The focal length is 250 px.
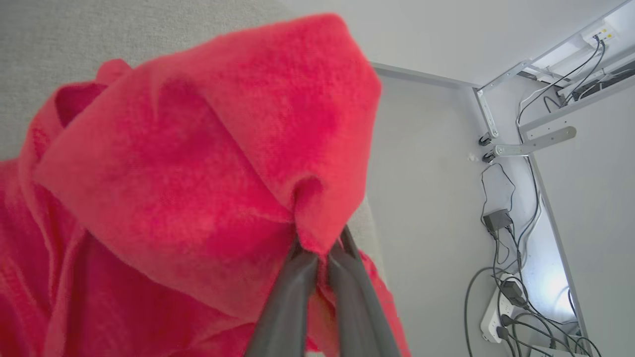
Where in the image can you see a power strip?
(490, 325)

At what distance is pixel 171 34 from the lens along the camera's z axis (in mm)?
227

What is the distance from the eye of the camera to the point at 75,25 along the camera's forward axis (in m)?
0.19

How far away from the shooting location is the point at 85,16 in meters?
0.20

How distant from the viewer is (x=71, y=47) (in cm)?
18.2

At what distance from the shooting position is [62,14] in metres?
0.19

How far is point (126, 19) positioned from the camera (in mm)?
213

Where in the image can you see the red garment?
(198, 168)

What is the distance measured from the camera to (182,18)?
0.792 ft
